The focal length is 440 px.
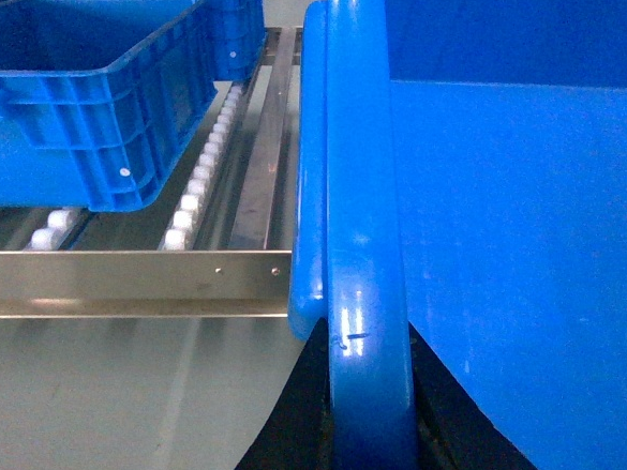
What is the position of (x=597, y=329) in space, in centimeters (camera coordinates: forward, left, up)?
(24.0, -16.0, -5.3)

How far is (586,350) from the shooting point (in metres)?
0.235

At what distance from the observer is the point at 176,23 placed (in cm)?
60.3

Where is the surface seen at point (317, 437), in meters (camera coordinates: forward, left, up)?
(0.069, -0.001, -0.032)

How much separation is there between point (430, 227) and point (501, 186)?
0.057 metres

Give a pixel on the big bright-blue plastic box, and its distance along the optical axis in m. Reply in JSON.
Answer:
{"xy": [506, 239], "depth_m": 0.263}

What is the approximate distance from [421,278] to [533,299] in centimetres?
6.6

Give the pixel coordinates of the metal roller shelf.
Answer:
(132,275)

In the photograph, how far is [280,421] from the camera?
6.9 centimetres

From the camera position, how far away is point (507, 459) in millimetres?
62

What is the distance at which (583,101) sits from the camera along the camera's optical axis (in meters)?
0.304

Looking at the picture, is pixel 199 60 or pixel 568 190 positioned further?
pixel 199 60

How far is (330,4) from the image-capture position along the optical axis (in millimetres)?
121

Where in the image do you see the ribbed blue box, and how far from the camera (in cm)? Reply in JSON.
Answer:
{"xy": [78, 99], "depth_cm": 42.4}

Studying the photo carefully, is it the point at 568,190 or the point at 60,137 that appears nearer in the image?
the point at 568,190

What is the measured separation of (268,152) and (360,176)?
518 mm

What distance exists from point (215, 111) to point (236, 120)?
108 mm

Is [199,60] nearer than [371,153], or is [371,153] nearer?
[371,153]

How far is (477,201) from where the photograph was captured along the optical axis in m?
0.272

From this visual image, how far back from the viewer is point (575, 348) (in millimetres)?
236
